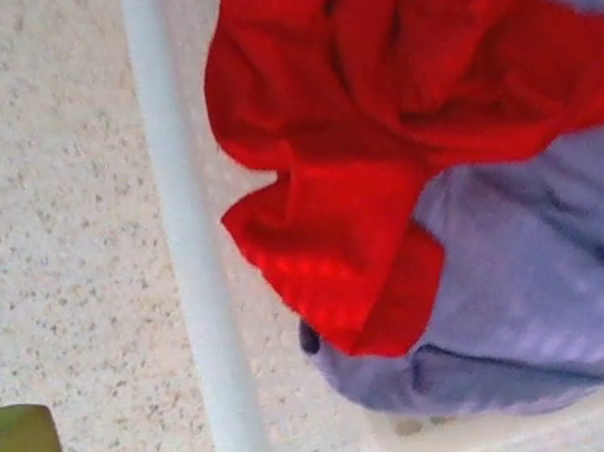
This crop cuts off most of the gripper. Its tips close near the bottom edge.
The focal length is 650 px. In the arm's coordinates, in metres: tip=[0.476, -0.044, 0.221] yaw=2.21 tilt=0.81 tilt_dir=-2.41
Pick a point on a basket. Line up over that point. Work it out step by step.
Basket: at (155, 126)
Spot straight below the gripper: (407, 432)
Error right in the picture ≈ -0.081 m
Error up in the picture ≈ 0.101 m
Picture right, in the arm's axes = (cos(yaw), sin(yaw)) = (cos(2.21), sin(2.21)) = (-0.597, 0.803)
Picture up, in the arm's axes = (-sin(yaw), cos(yaw)) = (-0.803, -0.597)
Move = error right × picture right + error up × picture up = -0.081 × (-0.597, 0.803) + 0.101 × (-0.803, -0.597) = (-0.033, -0.125) m
New position = tip + move = (0.476, -0.044) + (-0.033, -0.125) = (0.443, -0.169) m
Length of the move = √((-0.033)² + (-0.125)²) = 0.129 m
Lined up before moving (within 0.02 m)? 0.129 ≥ 0.02, so no
